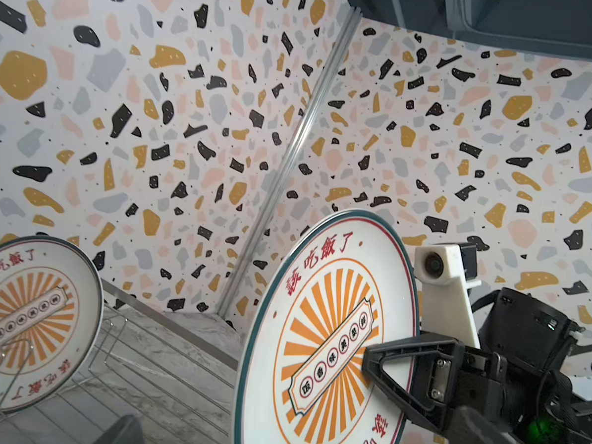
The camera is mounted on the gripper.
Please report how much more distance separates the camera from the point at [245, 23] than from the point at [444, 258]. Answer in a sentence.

Subtracting the depth of the point at [444, 258] from that of the point at [245, 23] gives 49.2 cm.

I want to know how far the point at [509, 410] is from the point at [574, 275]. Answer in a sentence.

distance from the point at [509, 410] to the point at [574, 275] is roughly 55.3 cm

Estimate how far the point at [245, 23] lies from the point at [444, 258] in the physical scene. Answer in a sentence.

The point at [245, 23] lies at a distance from the point at [444, 258] of about 69.9 cm.

